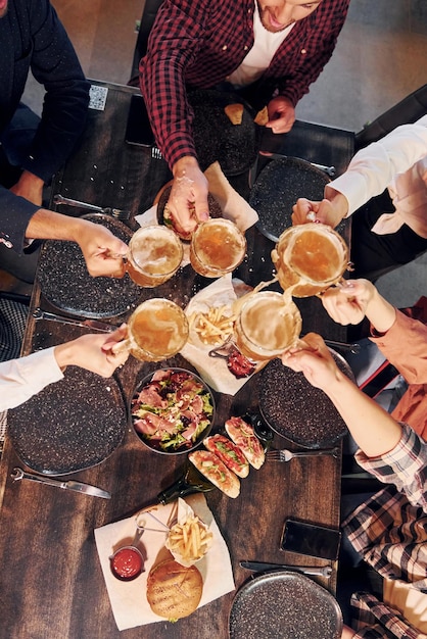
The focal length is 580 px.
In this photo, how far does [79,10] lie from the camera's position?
12.6 ft

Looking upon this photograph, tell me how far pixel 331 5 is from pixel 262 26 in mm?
287

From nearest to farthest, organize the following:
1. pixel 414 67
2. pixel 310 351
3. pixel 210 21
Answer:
pixel 310 351
pixel 210 21
pixel 414 67

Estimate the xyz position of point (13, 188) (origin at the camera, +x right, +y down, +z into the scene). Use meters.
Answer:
(-0.83, -0.55, 2.41)

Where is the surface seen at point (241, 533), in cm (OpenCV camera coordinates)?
(9, 72, 196)

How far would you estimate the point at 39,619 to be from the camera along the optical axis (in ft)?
5.92

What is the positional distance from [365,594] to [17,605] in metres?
1.35

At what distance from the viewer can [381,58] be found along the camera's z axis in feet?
13.9

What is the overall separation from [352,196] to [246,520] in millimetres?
1197

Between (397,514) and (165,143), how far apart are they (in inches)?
67.3

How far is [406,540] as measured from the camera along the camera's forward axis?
225cm

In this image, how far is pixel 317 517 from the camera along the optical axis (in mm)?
2020

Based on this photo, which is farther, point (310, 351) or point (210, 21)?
point (210, 21)

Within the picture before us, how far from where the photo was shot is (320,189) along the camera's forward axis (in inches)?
90.5

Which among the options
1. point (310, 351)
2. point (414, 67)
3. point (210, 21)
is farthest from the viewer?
point (414, 67)

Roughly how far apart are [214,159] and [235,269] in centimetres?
45

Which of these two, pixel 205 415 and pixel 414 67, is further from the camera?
pixel 414 67

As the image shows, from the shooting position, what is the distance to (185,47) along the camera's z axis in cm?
219

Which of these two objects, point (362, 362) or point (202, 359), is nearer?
point (202, 359)

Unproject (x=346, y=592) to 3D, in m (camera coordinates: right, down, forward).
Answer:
(0.55, 1.14, 2.41)

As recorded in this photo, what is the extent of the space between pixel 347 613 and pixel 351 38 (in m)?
3.75

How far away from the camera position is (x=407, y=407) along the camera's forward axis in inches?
87.0

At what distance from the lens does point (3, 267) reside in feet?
8.69
